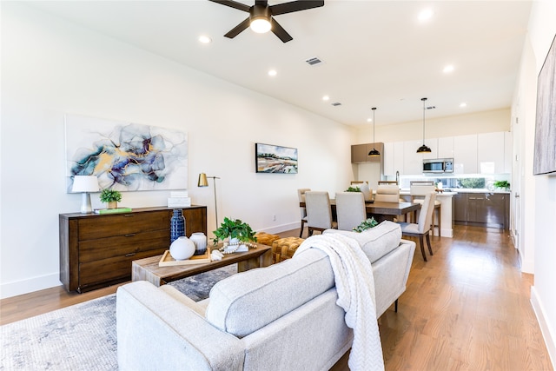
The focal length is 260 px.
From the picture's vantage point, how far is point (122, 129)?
3311 mm

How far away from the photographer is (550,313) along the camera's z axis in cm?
178

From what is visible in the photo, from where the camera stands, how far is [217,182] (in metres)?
4.48

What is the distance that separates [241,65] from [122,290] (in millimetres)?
3650

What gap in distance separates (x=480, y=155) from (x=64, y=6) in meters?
8.14

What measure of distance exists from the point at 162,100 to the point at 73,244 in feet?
7.16

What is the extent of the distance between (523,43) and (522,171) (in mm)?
1642

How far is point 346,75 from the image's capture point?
4383 mm

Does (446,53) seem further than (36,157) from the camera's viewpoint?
Yes

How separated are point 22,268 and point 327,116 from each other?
6.59 meters

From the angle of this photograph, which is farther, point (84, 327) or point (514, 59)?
point (514, 59)

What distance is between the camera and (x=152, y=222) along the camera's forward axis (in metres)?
3.14

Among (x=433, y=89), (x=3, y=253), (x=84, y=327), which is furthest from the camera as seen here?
(x=433, y=89)

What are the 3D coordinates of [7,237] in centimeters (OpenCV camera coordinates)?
(-269, 52, 259)

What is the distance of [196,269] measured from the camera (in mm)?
2090

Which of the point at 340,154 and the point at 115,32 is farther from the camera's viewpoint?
the point at 340,154

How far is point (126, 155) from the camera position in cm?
334

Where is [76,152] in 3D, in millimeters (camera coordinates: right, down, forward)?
(-2277, -374, 2947)

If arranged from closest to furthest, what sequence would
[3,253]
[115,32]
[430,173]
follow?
1. [3,253]
2. [115,32]
3. [430,173]

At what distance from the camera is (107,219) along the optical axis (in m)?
2.78

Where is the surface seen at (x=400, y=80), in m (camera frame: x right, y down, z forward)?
(2.17, -1.85, 4.59)

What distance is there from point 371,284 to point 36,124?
138 inches

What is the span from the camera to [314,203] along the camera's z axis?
14.2 ft
